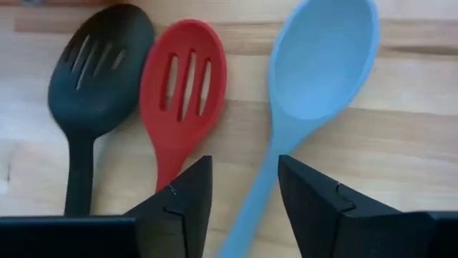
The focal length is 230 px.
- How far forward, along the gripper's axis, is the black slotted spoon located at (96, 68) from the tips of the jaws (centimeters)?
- 5.7 cm
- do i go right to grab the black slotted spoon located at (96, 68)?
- no
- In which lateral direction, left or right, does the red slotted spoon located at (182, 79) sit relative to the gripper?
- left
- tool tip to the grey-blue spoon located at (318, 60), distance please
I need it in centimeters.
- 7.7 cm
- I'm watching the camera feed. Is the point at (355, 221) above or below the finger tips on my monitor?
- below
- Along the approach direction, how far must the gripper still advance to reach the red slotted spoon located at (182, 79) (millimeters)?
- 63 mm
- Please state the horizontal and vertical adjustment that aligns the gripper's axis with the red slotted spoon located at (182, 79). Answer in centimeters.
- left by 4.1 cm; up by 3.0 cm
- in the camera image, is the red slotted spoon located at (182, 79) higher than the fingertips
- yes
